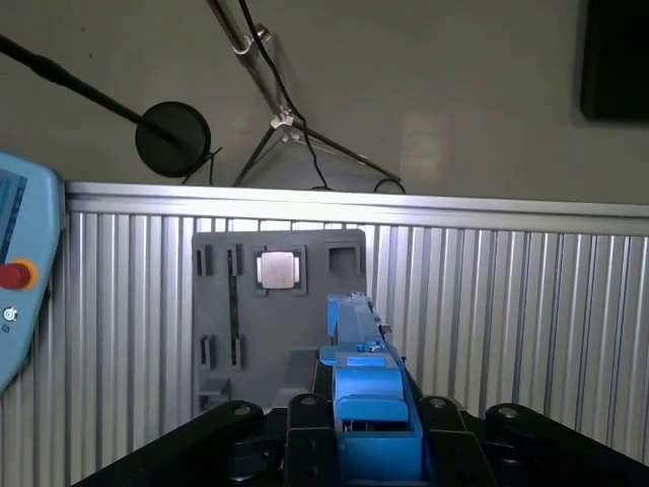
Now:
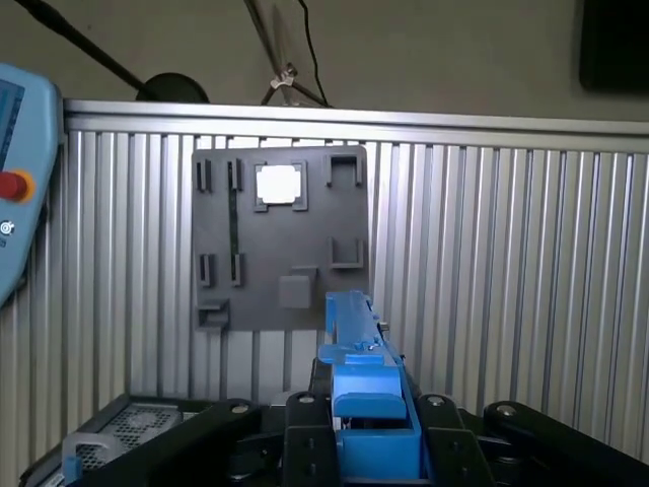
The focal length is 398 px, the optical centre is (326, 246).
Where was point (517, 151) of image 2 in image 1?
[515, 233]
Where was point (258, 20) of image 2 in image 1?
[257, 79]
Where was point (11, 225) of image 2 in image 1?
[14, 311]
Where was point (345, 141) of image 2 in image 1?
[343, 224]
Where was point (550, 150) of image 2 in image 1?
[547, 232]
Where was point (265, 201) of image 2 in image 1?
[264, 286]
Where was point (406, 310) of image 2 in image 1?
hidden
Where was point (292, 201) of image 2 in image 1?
[291, 286]
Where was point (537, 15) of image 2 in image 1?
[538, 44]
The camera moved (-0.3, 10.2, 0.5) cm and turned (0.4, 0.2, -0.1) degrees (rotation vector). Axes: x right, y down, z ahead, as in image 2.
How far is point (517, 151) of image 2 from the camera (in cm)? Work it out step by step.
Same point in image 1: (515, 233)
Lens distortion: small
Corrected for the turn = (515, 233) rotated by (-0.4, -0.2, 0.1) degrees = (513, 236)
Shift in y = 236 - 151 = 85 px
Pixels from centre = 236 - 246 = -10 px
Depth = (focal length * move down - pixels from centre * move ahead) / shift = (398 * 10.2 - (-10) * 0.5) / 85 = (4059.6 - (-5)) / 85 = 4064.6 / 85 = 47.8 cm
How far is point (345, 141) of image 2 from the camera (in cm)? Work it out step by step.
Same point in image 1: (343, 224)
Lens distortion: small
Corrected for the turn = (343, 224) rotated by (-0.4, -0.2, 0.1) degrees = (342, 227)
Shift in y = 227 - 141 = 86 px
Pixels from centre = 227 - 246 = -19 px
Depth = (focal length * move down - pixels from centre * move ahead) / shift = (398 * 10.2 - (-19) * 0.5) / 86 = (4059.6 - (-9.5)) / 86 = 4069.1 / 86 = 47.3 cm
